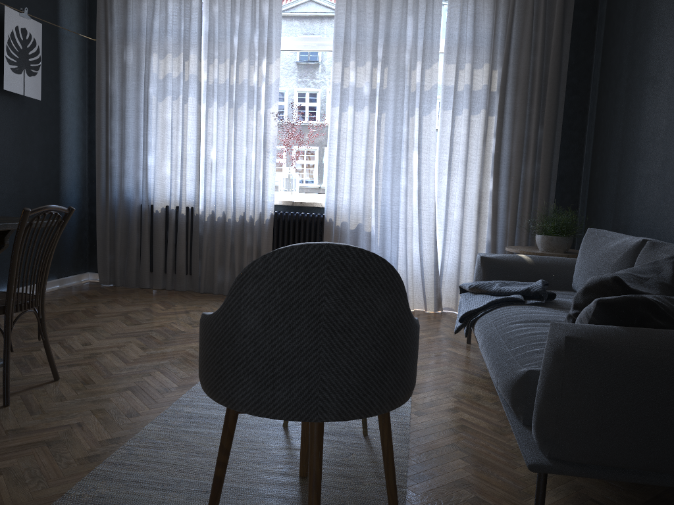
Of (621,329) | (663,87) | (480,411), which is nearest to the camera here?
(621,329)

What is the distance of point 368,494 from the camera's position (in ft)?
5.93

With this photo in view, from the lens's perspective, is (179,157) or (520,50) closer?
(520,50)

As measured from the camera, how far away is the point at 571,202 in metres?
4.74

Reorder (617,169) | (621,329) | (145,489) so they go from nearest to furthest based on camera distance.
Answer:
(621,329) → (145,489) → (617,169)

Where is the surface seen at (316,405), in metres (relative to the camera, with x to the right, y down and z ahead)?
(-0.05, 0.36, 1.45)

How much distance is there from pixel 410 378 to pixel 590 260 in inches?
71.5

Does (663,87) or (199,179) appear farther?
(199,179)

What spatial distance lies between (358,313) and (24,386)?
6.30ft

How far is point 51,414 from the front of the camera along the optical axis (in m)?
2.31

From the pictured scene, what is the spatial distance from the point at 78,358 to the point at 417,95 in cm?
315

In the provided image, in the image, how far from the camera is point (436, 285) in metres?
4.75

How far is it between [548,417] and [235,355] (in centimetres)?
87

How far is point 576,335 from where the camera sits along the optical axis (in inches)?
60.7

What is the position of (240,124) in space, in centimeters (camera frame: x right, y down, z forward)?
(-80, -114, 485)

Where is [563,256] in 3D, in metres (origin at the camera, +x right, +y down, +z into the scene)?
(1.44, -0.04, 3.72)

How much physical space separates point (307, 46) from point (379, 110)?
3.27 ft

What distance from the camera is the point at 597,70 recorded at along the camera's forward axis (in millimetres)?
4484

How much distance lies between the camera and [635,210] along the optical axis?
11.5 ft

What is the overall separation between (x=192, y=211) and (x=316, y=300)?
12.8 feet

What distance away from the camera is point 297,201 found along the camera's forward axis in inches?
197

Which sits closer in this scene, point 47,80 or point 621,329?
point 621,329

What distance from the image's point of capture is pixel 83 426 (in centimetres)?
221
